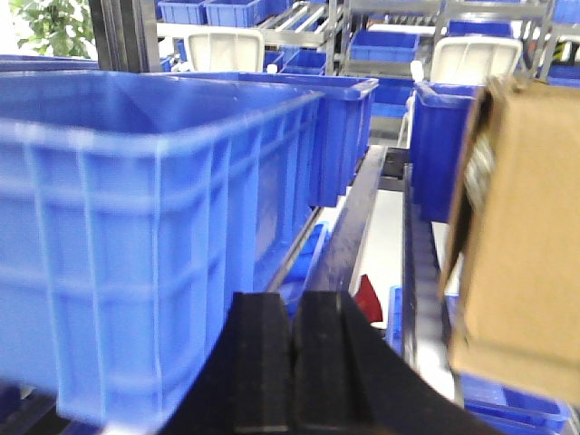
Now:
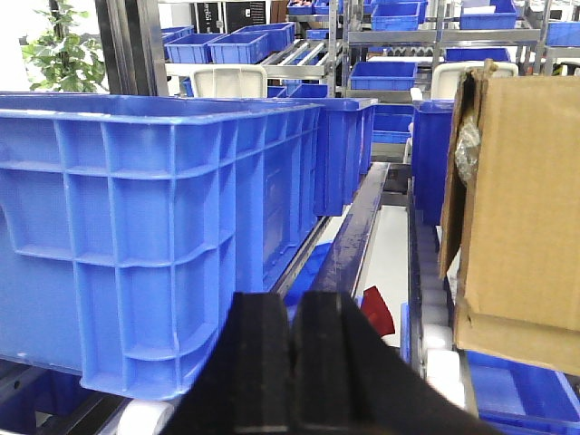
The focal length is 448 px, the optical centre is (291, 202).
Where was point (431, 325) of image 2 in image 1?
[425, 338]
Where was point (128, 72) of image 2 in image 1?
[117, 39]
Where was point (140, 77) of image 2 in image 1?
[129, 46]
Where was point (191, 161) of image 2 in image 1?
[179, 184]
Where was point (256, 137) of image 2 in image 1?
[252, 141]
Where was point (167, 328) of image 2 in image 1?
[149, 358]
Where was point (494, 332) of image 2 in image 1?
[491, 357]
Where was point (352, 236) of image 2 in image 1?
[347, 235]
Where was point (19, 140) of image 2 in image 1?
out of view
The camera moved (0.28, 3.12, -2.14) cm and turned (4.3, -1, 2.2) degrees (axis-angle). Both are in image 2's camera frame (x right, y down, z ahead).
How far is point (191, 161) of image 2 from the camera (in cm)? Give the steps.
In image 1: (179, 184)
Lens distortion: small
Without the rotation = (179, 184) rotated by (-4.3, 1, -2.2) degrees = (187, 222)
Parallax in y = 222 - 161 = 61 px
Pixels from centre = 222 - 202 = 20 px
Depth = (focal length * move down - pixels from centre * move ahead) / parallax = (448 * 3.12 - 20 * (-2.14)) / 61 = (1397.76 - (-42.8)) / 61 = 1440.56 / 61 = 23.6 cm
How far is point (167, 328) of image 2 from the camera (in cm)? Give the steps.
In image 1: (149, 358)
Lens distortion: small
Without the rotation = (149, 358) rotated by (-4.3, 1, -2.2) degrees = (160, 401)
Parallax in y = 401 - 328 = 73 px
Pixels from centre = 401 - 202 = 199 px
Depth = (focal length * move down - pixels from centre * move ahead) / parallax = (448 * 3.12 - 199 * (-2.14)) / 73 = (1397.76 - (-425.86)) / 73 = 1823.62 / 73 = 25.0 cm
